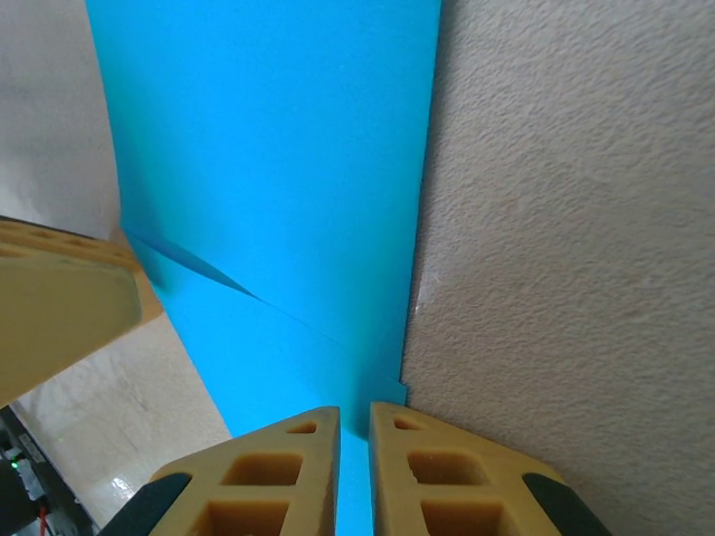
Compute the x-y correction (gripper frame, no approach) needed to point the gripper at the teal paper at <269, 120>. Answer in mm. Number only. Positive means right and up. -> (-17, 59)
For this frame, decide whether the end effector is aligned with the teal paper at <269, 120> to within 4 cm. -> No.
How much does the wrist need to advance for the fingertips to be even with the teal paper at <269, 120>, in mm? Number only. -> 19
